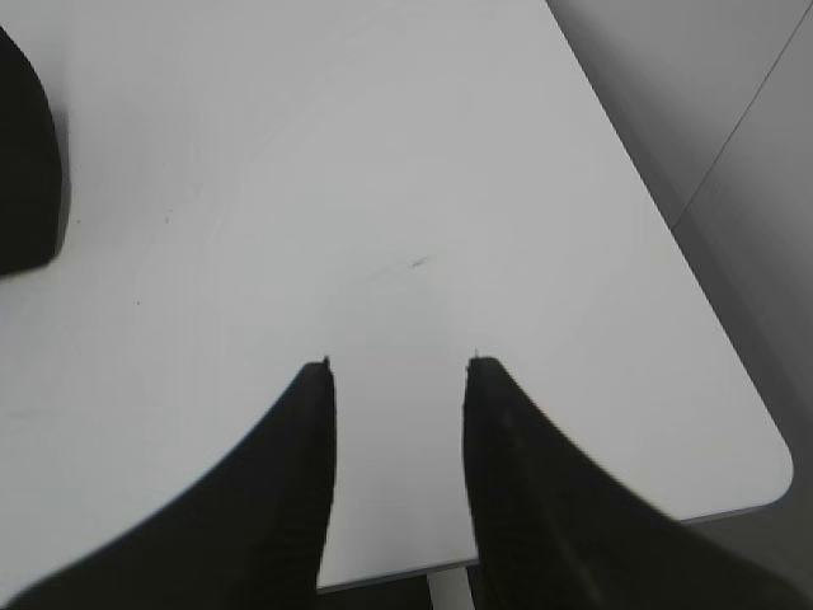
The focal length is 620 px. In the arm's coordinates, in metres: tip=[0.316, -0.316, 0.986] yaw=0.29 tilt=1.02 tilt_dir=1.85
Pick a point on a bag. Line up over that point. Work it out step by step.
Bag: pixel (27, 165)
Where the gripper would land: (391, 586)
Gap right in the picture ≈ -0.210 m
Gap up in the picture ≈ 0.219 m
Picture right, in the arm's axes = (cos(yaw), sin(yaw)) = (cos(0.29), sin(0.29)) = (0.958, 0.286)
Picture up, in the arm's axes = (-sin(yaw), cos(yaw)) = (-0.286, 0.958)
Move = gap right · picture right + gap up · picture up = -0.210 · (0.958, 0.286) + 0.219 · (-0.286, 0.958) = (-0.264, 0.150) m
New position = tip + move = (0.316, -0.316) + (-0.264, 0.150) = (0.052, -0.166) m
Length of the move = √((-0.264)² + 0.150²) = 0.304 m
Lined up to begin with (within 0.02 m)? 0.304 ≥ 0.02, so no
